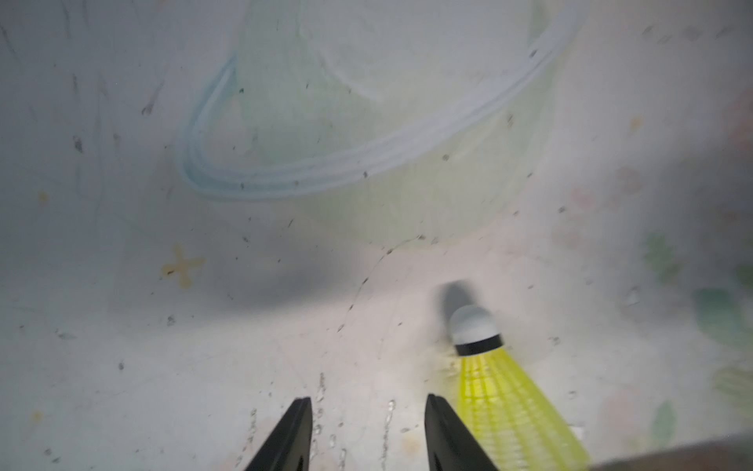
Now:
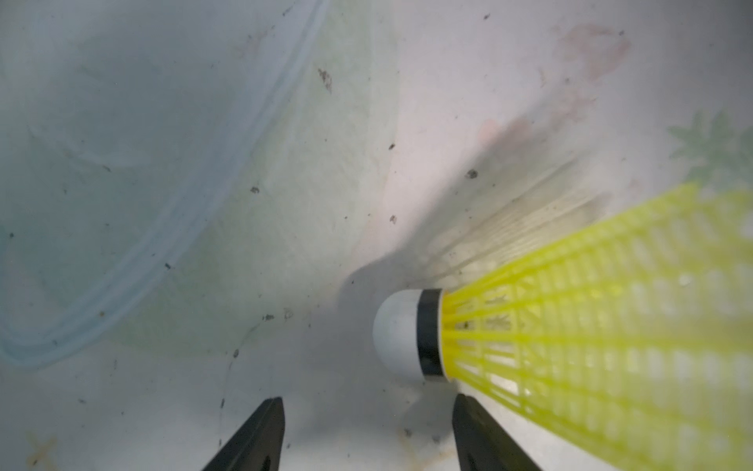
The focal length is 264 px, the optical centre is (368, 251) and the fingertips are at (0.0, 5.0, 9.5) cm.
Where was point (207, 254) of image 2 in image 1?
[397, 180]
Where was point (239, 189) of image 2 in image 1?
[436, 152]
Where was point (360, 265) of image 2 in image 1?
[489, 231]
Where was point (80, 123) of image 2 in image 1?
[344, 53]
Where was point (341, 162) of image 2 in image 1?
[500, 168]
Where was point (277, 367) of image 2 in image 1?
[413, 271]
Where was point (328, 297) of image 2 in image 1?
[463, 241]
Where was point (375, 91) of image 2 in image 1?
[533, 141]
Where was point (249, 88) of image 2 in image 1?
[466, 100]
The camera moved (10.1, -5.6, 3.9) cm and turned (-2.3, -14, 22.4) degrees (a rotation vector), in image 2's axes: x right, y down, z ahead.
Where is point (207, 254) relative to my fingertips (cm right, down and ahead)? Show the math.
Same point in image 1: (397, 180)
Lens distortion: small
Corrected for the turn = (397, 180) rotated by (2.3, 14, -22.4) degrees = (430, 146)
Parallax in x = 430 - 207 = 223 px
Pixels from centre = 430 - 368 = 62 px
Depth = (focal length * move right - pixels from centre * move ahead) / parallax = (264 * 10.1 - 62 * 3.9) / 223 = (2666.4 - 241.8) / 223 = 2424.6 / 223 = 10.9 cm
Right of the camera = (x - centre x) * depth / focal length = (207 - 368) * 10.9 / 264 = -6.6 cm
Down from the camera = (y - centre y) * depth / focal length = (254 - 251) * 10.9 / 264 = 0.1 cm
From the fingertips = (right, down, depth) - fingertips = (-6.6, 0.1, 10.9) - (0.0, 5.0, 9.5) = (-6.6, -4.9, 1.4) cm
Between the fingers? no
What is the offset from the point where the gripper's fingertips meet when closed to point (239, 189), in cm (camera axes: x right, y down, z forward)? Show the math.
Same point in image 1: (436, 152)
Lens distortion: small
Corrected for the turn = (436, 152) rotated by (2.3, 14, -22.4) degrees = (459, 98)
Parallax in x = 459 - 239 = 220 px
Pixels from centre = 459 - 368 = 91 px
Depth = (focal length * move right - pixels from centre * move ahead) / parallax = (264 * 10.1 - 91 * 3.9) / 220 = (2666.4 - 354.9) / 220 = 2311.5 / 220 = 10.5 cm
Right of the camera ~ -5.1 cm
Down from the camera ~ -2.3 cm
From the fingertips = (right, down, depth) - fingertips = (-5.1, -2.3, 10.5) - (0.0, 5.0, 9.5) = (-5.1, -7.3, 1.0) cm
Between the fingers? no
